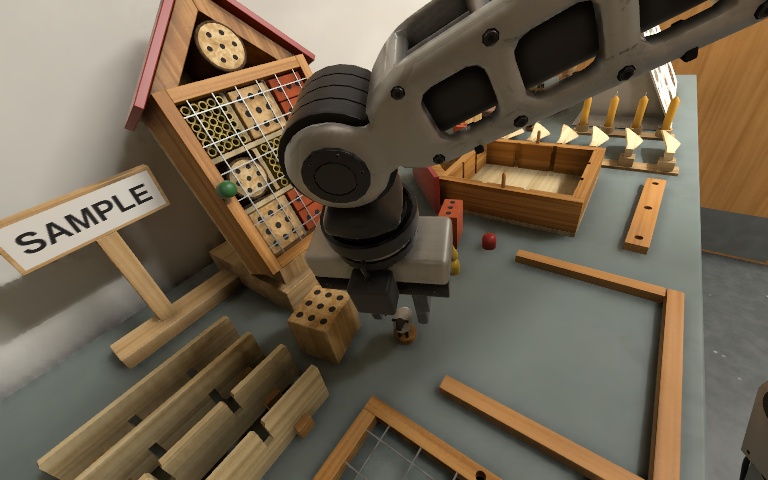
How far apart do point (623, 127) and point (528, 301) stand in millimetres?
622

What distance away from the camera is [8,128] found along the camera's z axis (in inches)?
13.44

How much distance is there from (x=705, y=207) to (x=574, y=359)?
5.168 ft

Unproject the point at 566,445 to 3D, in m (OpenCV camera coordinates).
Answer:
(0.142, 0.160, 0.253)

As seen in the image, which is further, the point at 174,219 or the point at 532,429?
the point at 174,219

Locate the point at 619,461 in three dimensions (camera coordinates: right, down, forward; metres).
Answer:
(0.182, 0.171, 0.251)

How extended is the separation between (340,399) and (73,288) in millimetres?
382

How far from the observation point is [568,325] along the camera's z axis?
353mm

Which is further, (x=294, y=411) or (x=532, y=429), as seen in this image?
(x=294, y=411)

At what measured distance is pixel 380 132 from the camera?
0.15 metres

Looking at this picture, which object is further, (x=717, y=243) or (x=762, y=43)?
(x=717, y=243)

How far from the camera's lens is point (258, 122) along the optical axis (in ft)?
1.28

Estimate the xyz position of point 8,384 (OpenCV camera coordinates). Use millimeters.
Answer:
(-453, 174, 392)

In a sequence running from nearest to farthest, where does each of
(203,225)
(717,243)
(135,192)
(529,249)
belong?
(135,192) < (529,249) < (203,225) < (717,243)

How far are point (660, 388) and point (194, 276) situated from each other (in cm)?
59.3

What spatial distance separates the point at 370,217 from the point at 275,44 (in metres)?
0.36

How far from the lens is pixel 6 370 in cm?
38.8

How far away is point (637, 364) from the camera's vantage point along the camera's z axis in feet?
1.01

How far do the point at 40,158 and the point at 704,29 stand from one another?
21.94 inches

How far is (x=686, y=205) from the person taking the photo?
19.38 inches

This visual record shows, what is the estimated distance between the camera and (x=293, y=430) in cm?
29.3

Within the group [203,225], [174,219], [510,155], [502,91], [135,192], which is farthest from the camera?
[510,155]

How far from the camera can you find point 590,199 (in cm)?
54.0
